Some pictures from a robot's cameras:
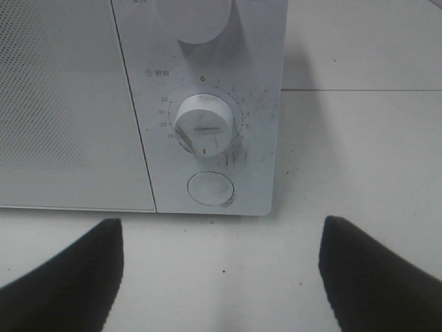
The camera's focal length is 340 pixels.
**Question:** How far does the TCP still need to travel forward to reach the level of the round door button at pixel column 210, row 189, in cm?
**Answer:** Approximately 13.4 centimeters

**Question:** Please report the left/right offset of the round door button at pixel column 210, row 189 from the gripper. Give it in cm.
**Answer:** 0.5 centimeters to the left

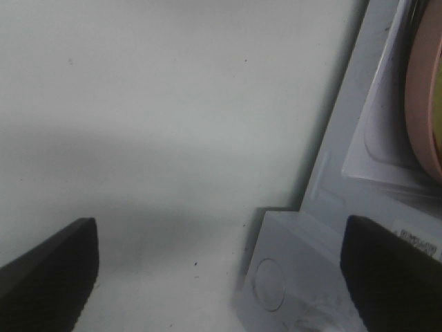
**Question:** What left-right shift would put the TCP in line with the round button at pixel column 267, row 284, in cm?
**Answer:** 3.7 centimeters to the right

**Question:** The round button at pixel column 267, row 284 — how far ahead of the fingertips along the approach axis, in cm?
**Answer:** Approximately 10.7 centimeters

